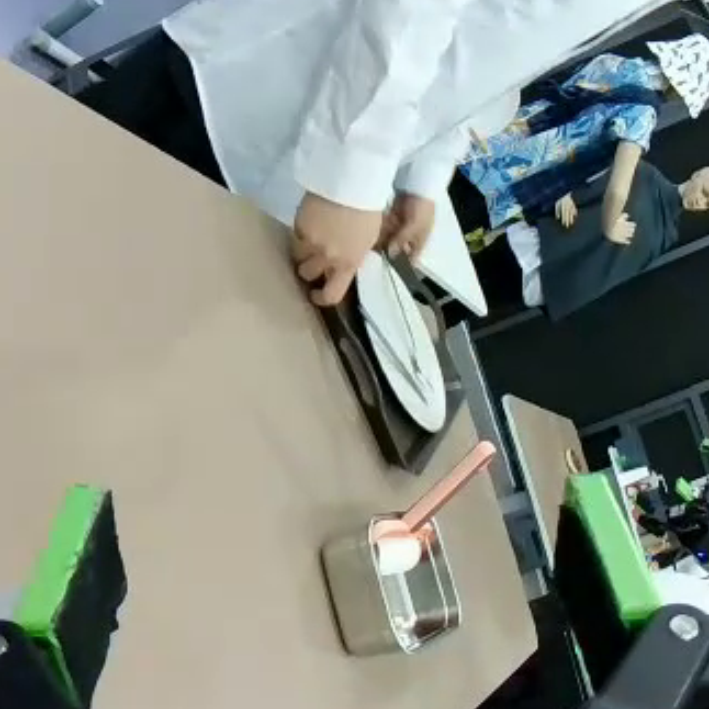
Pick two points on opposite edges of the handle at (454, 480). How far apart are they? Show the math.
Physical size ≈ 10.7 cm
Edge pixels: (407, 525), (492, 445)
Apparent size = √((492 − 407)² + (525 − 445)²) = 117 px
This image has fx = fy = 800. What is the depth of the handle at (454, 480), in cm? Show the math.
Depth = focal length × physical size / apparent size = 800 × 10.7 / 117 = 73.2 cm
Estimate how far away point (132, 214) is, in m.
0.623
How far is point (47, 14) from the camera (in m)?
2.125
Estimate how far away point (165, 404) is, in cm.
56.4
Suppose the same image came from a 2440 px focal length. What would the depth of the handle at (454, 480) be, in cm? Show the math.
Depth = focal length × physical size / apparent size = 2440 × 10.7 / 117 = 223.1 cm
